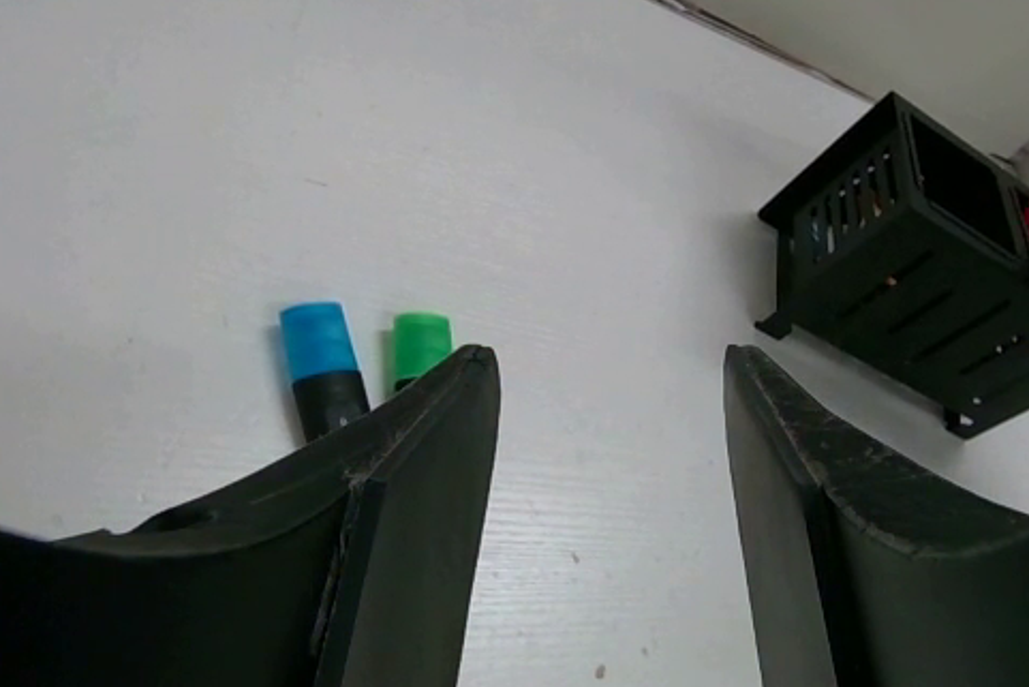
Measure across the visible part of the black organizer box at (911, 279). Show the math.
True size ~ 21.1 cm
Edges: (809, 165), (1028, 408)
Size in the image = sqrt((1028 - 809)**2 + (408 - 165)**2) = 327 px
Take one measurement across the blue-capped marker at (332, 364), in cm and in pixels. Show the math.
True size ~ 2.4 cm
Edges: (292, 376), (354, 359)
Size in the image = sqrt((354 - 292)**2 + (376 - 359)**2) = 64 px
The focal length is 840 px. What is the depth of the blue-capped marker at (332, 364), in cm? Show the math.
Distance from the camera = focal length * true size / size in the image = 840 * 2.4 / 64 = 31.5 cm
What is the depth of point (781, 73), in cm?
72.9
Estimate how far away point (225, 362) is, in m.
0.322
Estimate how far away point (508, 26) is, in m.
0.543
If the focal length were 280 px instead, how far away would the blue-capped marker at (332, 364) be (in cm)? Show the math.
Distance from the camera = focal length * true size / size in the image = 280 * 2.4 / 64 = 10.5 cm
